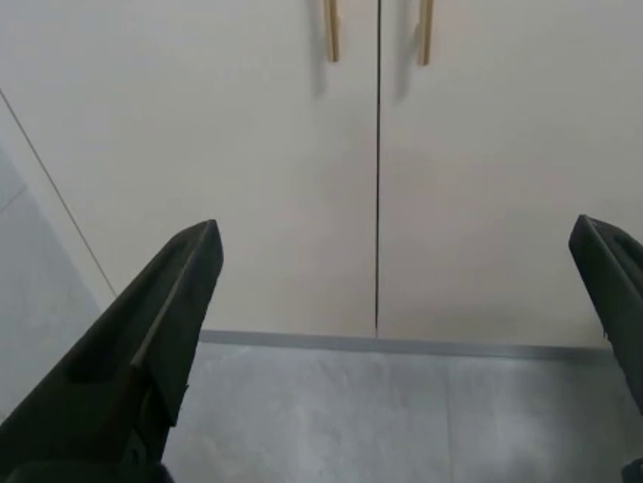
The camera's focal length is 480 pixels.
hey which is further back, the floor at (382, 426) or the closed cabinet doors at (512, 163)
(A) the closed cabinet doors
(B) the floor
B
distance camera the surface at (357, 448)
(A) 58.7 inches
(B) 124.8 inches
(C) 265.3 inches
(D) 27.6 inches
D
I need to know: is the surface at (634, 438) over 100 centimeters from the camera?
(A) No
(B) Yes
A
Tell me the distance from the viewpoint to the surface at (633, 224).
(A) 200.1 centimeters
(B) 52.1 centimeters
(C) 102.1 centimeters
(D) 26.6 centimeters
B
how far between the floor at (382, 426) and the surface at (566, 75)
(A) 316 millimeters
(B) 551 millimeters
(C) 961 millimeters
B
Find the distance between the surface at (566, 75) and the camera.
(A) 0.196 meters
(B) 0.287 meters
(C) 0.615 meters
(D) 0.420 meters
D
